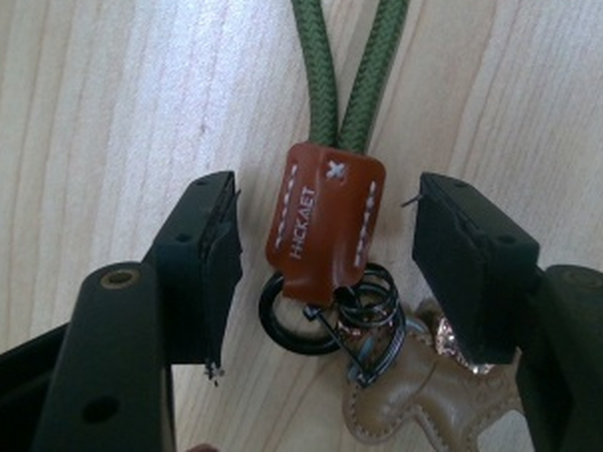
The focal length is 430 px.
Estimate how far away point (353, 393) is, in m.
0.113
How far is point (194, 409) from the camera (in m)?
0.128
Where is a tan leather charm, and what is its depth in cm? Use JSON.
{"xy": [428, 391], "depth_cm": 11.4}
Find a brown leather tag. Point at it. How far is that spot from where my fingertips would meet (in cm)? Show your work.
Where the fingertips would meet: at (319, 194), depth ≈ 10.8 cm
Brown leather tag: at (333, 178), depth ≈ 10.4 cm
Forward = object depth - fingertip depth = 10.4 - 10.8 = -0.4 cm
Right of the fingertips ≈ 0.3 cm
Down from the fingertips ≈ -0.4 cm
Total distance = √(forward² + right² + down²) = √((-0.4)² + 0.3² + (-0.4)²) = 0.6 cm
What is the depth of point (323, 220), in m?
0.106
